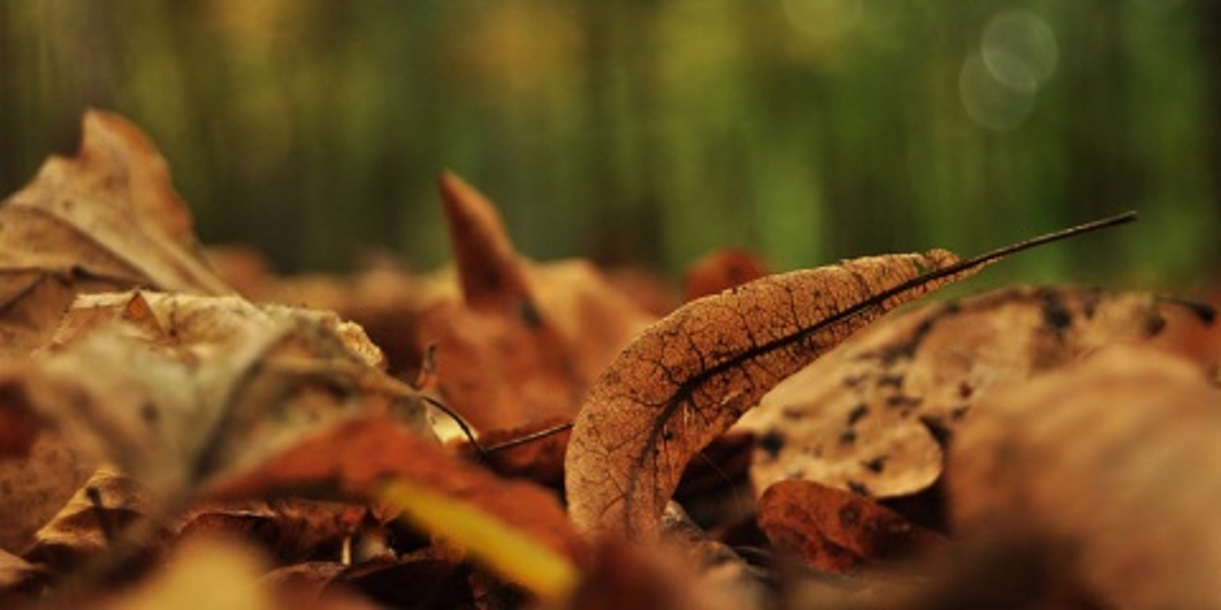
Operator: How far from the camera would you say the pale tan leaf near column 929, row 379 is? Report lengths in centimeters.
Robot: 31.8 cm.
